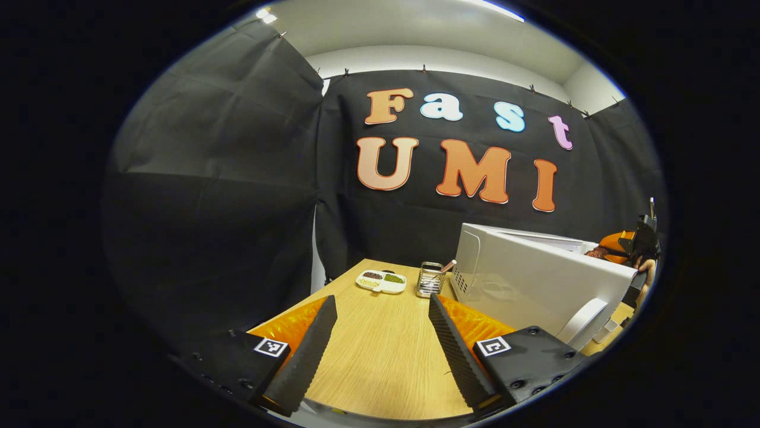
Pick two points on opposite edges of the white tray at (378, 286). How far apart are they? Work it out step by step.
True size ~ 15.7 cm
Edges: (356, 277), (405, 285)
Size in the image = sqrt((405 - 356)**2 + (285 - 277)**2) = 50 px
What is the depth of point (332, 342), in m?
0.259
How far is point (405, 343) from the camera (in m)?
0.280
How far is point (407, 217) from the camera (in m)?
0.874
